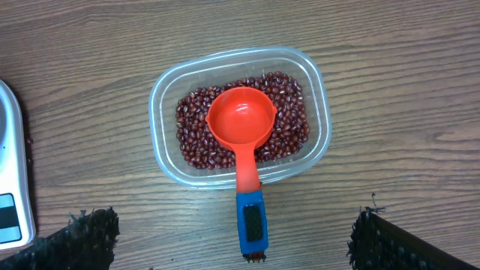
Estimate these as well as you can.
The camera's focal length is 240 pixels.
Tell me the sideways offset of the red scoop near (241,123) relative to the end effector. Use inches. 0.1 in to the right
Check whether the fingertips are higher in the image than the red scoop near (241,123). No
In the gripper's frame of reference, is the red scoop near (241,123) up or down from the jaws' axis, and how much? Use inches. 0.9 in down
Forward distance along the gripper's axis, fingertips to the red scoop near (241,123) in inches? Approx. 6.4 in
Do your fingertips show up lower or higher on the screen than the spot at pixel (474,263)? Higher
